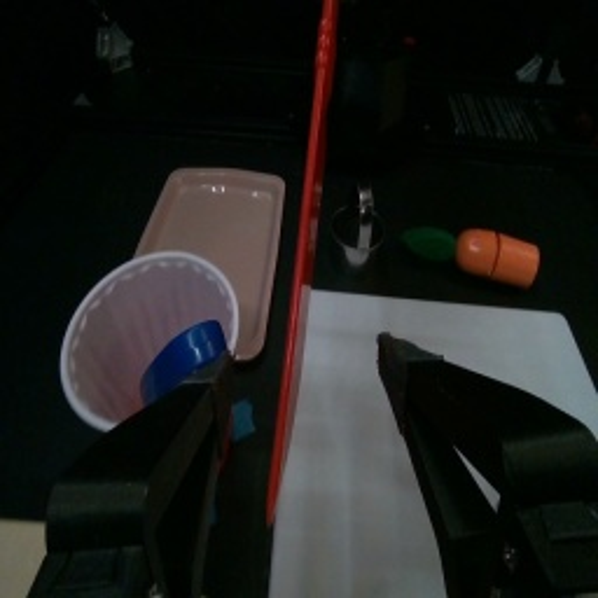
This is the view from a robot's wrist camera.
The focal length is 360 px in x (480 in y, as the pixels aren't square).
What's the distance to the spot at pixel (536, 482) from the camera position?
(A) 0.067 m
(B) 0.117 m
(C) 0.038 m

A

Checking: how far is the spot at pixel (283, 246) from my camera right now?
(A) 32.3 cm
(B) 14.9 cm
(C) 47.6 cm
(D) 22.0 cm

C

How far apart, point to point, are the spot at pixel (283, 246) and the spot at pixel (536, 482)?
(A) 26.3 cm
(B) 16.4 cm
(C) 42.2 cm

C

